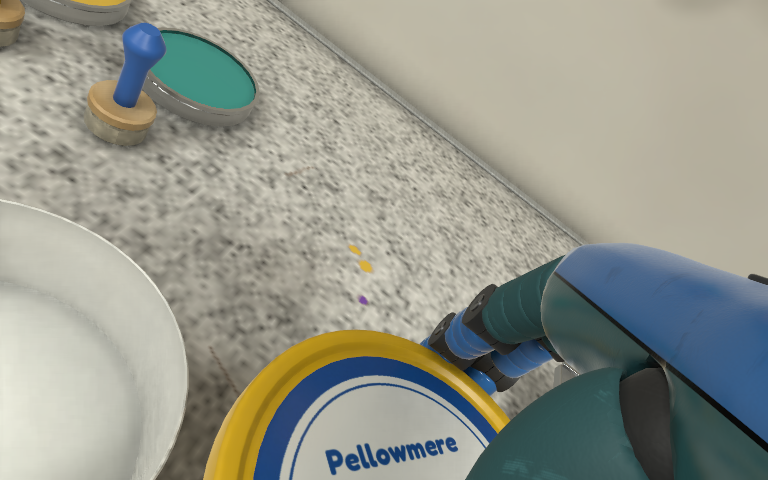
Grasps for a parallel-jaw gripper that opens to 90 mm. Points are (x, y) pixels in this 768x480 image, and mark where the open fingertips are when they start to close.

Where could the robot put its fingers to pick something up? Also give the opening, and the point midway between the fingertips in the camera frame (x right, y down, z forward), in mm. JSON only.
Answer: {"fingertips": [[93, 56], [173, 89]], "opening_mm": 46, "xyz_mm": [-149, -99, 343]}

